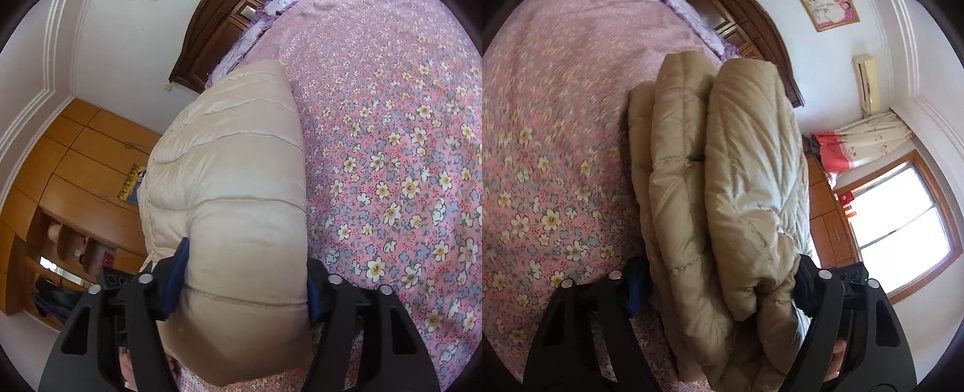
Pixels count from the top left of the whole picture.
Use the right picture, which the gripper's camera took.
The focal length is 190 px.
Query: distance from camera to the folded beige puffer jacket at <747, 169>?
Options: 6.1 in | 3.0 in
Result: 3.0 in
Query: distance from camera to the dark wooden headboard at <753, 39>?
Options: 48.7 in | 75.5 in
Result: 48.7 in
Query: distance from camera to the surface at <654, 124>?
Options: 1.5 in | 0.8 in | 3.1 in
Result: 3.1 in
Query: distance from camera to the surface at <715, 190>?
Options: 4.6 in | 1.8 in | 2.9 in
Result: 2.9 in
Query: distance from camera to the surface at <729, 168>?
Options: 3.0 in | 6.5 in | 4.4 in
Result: 3.0 in
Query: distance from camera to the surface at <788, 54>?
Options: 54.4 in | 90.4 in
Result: 54.4 in
